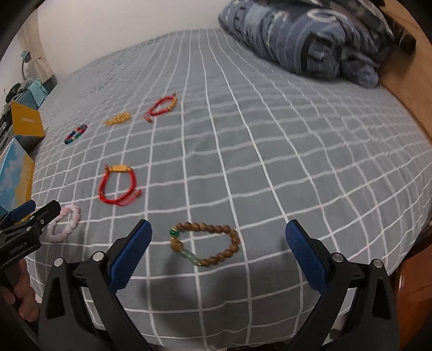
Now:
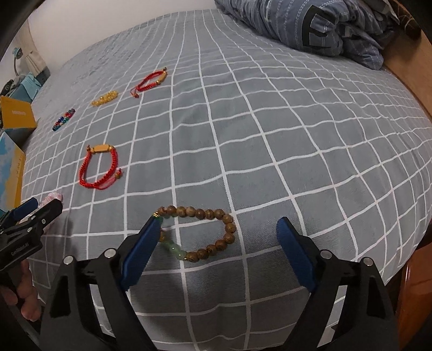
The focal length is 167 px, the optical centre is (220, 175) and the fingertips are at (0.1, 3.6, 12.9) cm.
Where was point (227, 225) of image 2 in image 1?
[232, 238]
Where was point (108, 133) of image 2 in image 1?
[125, 154]
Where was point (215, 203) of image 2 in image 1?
[223, 220]
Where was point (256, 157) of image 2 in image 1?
[257, 183]
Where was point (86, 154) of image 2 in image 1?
[104, 172]
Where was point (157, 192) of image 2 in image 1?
[174, 210]
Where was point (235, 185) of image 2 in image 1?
[239, 206]
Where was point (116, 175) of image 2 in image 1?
[136, 194]
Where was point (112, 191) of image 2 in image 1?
[133, 207]
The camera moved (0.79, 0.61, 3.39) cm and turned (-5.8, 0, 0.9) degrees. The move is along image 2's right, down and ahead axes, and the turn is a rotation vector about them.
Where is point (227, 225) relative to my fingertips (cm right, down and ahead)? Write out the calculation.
In image 1: (232, 238)
Lens distortion: small
With the camera's turn undone = (232, 238) rotated by (5.8, 0, -0.9) degrees = (232, 219)
Shift in y = 219 - 225 = -6 px, too small to triangulate
Depth by eye ≈ 12.4 cm
Right of the camera ≈ 0.5 cm
Down from the camera ≈ 3.9 cm
Offset = (right, down, depth) - fingertips = (0.5, 3.9, 12.4) - (0.1, 3.6, 12.9) = (0.4, 0.3, -0.5) cm
Between the fingers? yes
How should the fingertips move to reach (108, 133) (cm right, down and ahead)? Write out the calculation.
In image 1: (125, 154)
Lens distortion: too large to triangulate
Depth by eye ≈ 19.1 cm
Right of the camera ≈ -15.8 cm
Down from the camera ≈ -6.0 cm
Offset = (right, down, depth) - fingertips = (-15.8, -6.0, 19.1) - (0.1, 3.6, 12.9) = (-15.9, -9.6, 6.2) cm
Between the fingers? no
